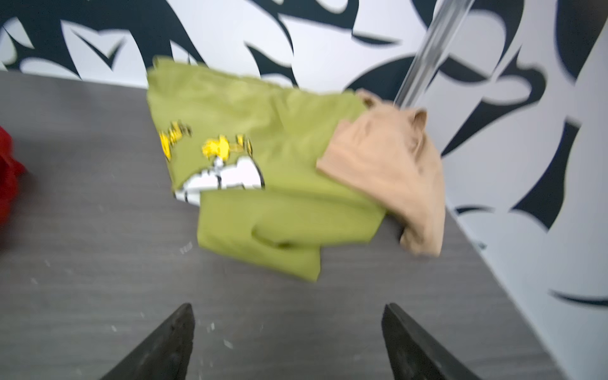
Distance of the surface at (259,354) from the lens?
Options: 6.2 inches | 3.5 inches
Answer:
6.2 inches
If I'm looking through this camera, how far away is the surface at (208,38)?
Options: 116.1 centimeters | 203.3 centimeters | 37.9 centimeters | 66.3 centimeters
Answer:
37.9 centimeters
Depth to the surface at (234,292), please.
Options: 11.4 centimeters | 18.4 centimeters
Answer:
18.4 centimeters
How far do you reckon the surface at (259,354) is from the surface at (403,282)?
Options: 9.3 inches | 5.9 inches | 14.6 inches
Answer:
5.9 inches
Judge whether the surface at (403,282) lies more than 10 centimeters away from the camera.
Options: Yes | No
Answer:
Yes
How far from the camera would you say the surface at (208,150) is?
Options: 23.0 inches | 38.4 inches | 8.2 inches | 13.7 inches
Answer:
8.2 inches
